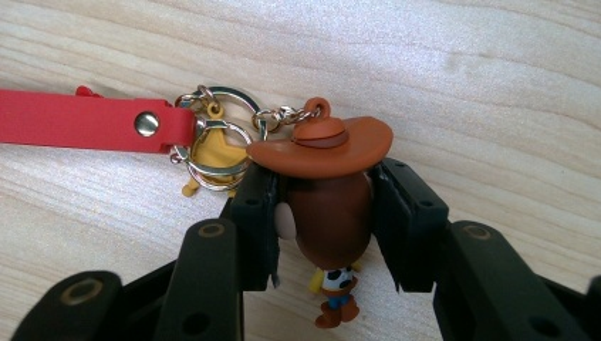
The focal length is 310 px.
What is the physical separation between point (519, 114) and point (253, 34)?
0.316 feet

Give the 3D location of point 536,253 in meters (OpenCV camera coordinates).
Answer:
(0.087, 0.031, 0.113)

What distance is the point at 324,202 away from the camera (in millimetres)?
83

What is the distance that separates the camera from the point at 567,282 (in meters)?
0.114

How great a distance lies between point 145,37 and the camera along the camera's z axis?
104 mm

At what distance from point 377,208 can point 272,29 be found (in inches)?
2.69

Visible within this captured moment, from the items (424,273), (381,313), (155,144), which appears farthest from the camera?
(381,313)

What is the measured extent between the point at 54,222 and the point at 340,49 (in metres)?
0.119

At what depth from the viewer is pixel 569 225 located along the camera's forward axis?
112 millimetres

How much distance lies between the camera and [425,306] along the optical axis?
0.385ft

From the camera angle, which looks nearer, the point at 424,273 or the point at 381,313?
the point at 424,273

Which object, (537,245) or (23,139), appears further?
(537,245)

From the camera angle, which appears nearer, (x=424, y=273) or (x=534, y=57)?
(x=424, y=273)

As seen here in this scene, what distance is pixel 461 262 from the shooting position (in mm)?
62

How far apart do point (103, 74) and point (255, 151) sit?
0.068 meters

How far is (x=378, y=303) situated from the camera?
0.116 metres

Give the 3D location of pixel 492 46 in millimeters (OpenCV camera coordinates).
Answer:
(66, -43, 105)

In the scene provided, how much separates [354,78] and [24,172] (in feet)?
0.397

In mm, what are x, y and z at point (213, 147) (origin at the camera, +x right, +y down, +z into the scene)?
(-30, -8, 108)

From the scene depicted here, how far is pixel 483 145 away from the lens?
109 millimetres

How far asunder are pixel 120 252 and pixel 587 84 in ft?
0.578

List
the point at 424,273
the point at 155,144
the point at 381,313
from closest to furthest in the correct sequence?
the point at 424,273 → the point at 155,144 → the point at 381,313

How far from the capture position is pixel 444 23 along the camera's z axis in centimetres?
10.4
